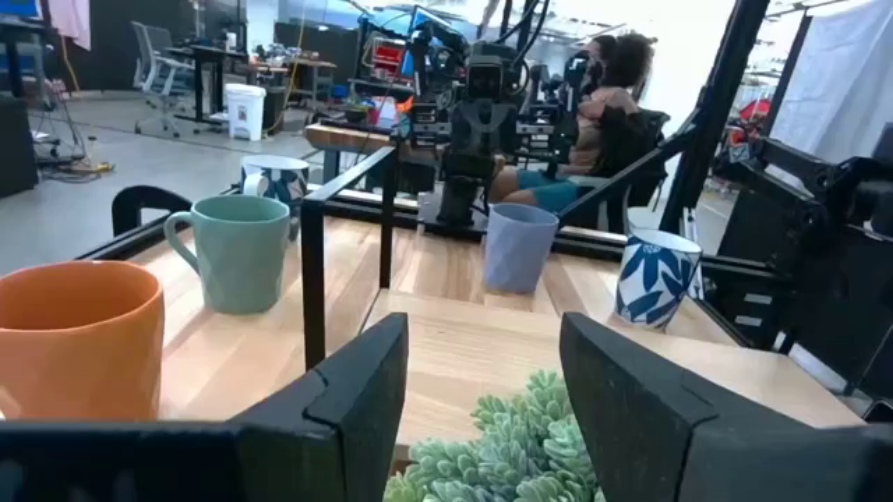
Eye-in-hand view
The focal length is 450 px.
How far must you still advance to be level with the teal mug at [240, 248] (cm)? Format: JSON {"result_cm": 28.8}
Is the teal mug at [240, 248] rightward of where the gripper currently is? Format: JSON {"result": false}
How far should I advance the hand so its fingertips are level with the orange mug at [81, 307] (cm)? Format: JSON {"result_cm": 16.1}
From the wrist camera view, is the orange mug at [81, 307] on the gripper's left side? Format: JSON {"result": true}
